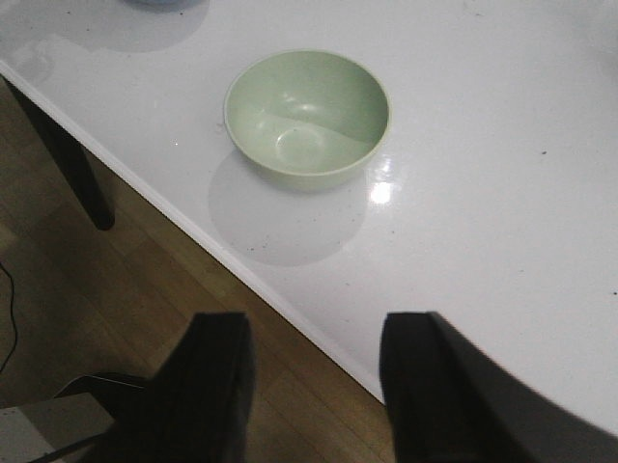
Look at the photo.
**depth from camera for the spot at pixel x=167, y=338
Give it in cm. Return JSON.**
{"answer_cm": 109.3}

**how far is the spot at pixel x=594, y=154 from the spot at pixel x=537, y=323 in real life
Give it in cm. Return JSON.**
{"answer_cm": 18.4}

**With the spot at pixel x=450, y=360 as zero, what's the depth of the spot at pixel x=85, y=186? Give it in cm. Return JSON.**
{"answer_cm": 93.7}

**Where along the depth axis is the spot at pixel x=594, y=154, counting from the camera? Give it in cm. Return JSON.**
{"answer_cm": 44.1}

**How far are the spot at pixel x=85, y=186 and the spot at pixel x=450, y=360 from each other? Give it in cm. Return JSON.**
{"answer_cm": 106.7}

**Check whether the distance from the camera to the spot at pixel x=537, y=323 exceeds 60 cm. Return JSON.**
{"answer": false}

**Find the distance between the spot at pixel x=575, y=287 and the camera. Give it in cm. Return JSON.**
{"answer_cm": 37.5}

